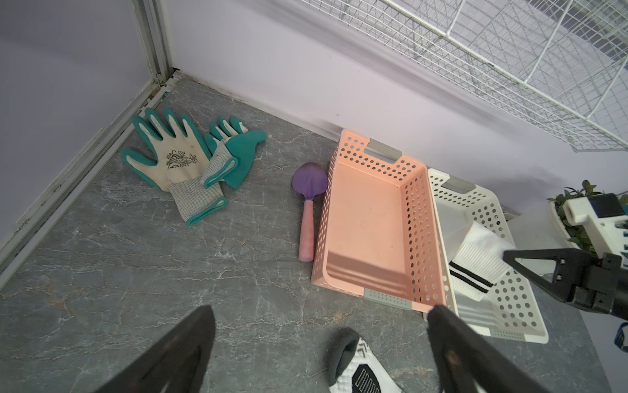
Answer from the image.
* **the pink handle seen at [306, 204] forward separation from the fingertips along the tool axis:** 296 mm.
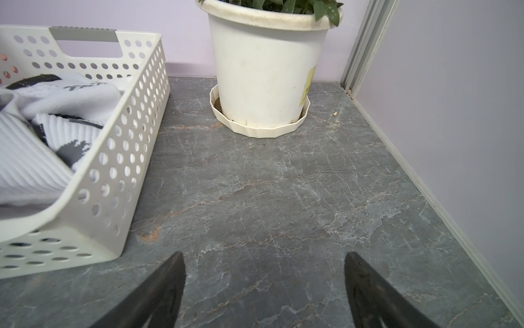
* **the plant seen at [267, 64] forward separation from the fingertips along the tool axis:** 158 mm.
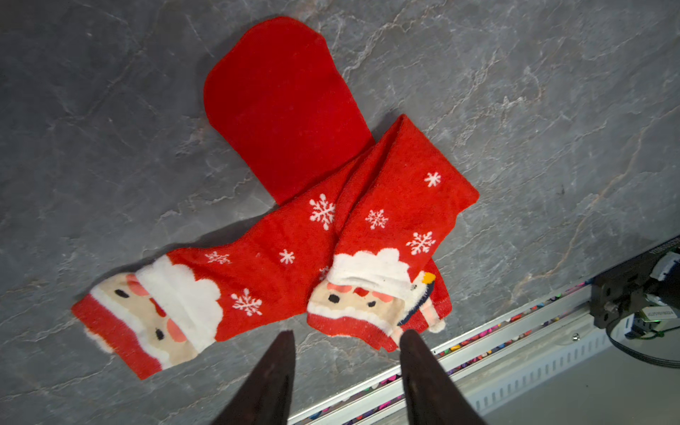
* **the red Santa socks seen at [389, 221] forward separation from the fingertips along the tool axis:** 84 mm.
